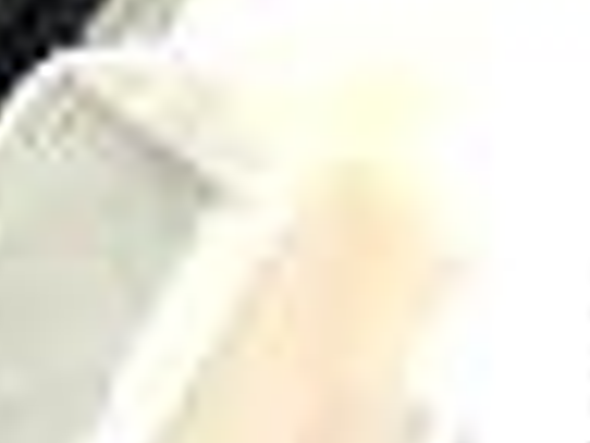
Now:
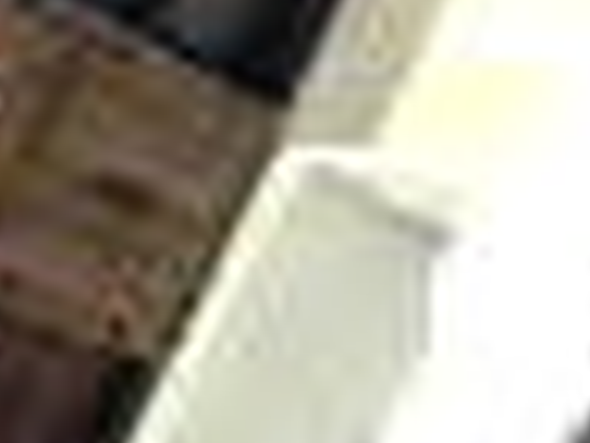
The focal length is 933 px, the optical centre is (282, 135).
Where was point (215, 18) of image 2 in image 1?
out of view
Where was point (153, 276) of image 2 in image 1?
out of view
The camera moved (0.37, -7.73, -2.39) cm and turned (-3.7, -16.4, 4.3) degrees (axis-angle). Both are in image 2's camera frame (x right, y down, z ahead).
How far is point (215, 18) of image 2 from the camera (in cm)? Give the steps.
In image 1: out of view, so can't triangulate
Estimated depth ≈ 300.1 cm
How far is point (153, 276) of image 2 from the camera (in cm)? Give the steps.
In image 1: out of view, so can't triangulate
Estimated depth ≈ 254.3 cm
